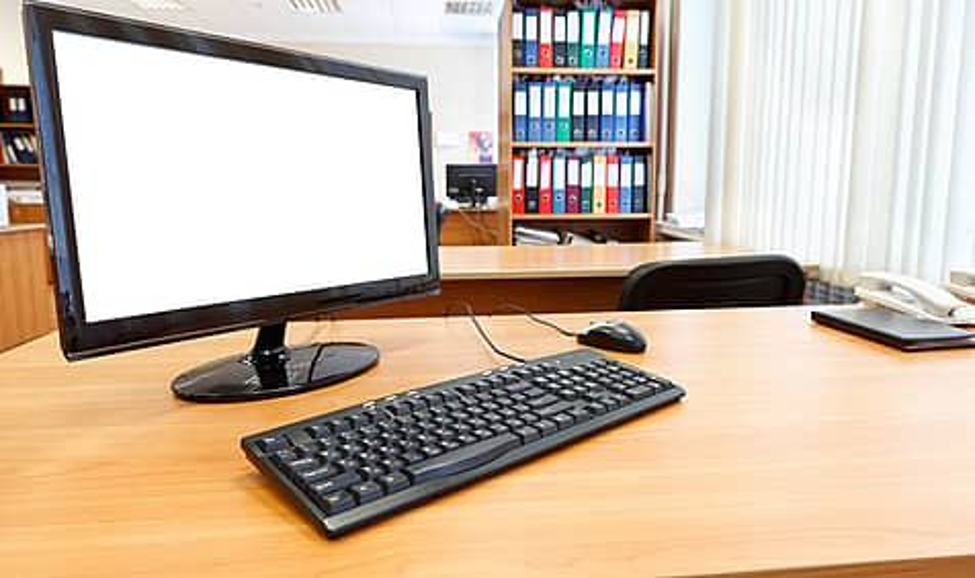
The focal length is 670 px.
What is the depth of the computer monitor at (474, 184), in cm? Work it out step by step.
Endpoints: (445, 184), (497, 184)
Real size ≈ 35.0 cm
Size in pixels = 497 - 445 = 52 px
Distance = focal length * real size / size in pixels = 670 * 35.0 / 52 = 451.0 cm
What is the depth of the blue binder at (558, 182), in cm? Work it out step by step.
Endpoints: (559, 150), (559, 214)
Real size ≈ 30.4 cm
Size in pixels = 214 - 150 = 64 px
Distance = focal length * real size / size in pixels = 670 * 30.4 / 64 = 318.2 cm
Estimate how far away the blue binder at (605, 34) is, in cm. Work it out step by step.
Endpoints: (605, 7), (601, 67)
Real size ≈ 28.3 cm
Size in pixels = sqrt((605 - 601)^2 + (67 - 7)^2) = 60 px
Distance = focal length * real size / size in pixels = 670 * 28.3 / 60 = 316.0 cm
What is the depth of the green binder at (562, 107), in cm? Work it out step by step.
Endpoints: (563, 80), (563, 141)
Real size ≈ 29.0 cm
Size in pixels = 141 - 80 = 61 px
Distance = focal length * real size / size in pixels = 670 * 29.0 / 61 = 318.5 cm
